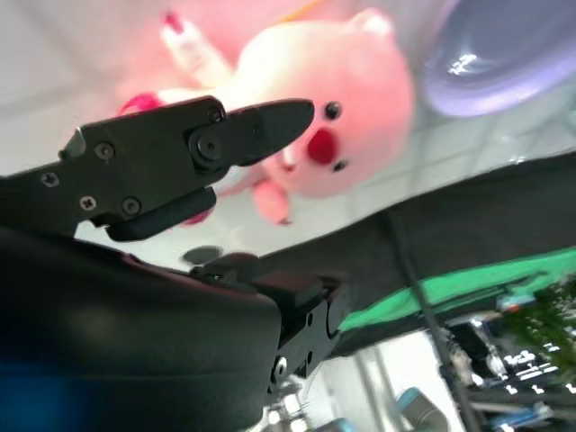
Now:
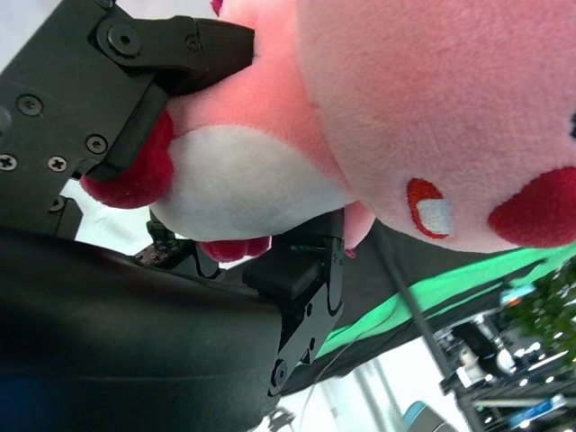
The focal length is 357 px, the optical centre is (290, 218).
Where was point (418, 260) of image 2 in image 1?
[430, 260]
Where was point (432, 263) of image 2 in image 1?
[442, 263]
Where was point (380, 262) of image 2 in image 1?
[396, 258]
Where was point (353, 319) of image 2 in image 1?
[367, 306]
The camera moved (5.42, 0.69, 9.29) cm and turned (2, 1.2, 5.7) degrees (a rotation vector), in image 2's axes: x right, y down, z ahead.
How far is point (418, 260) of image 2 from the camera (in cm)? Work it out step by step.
Same point in image 1: (430, 260)
Lens distortion: small
Without the rotation = (430, 260) rotated by (-2, -1.2, -5.7) degrees = (426, 259)
Disparity in x = 426 - 418 = 8 px, too small to triangulate
Depth by eye ≈ 75.3 cm
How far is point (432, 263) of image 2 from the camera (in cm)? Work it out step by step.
Same point in image 1: (442, 263)
Lens distortion: small
Without the rotation = (442, 263) rotated by (-2, -1.2, -5.7) degrees = (438, 260)
Disparity in x = 438 - 432 = 6 px, too small to triangulate
Depth by eye ≈ 75.0 cm
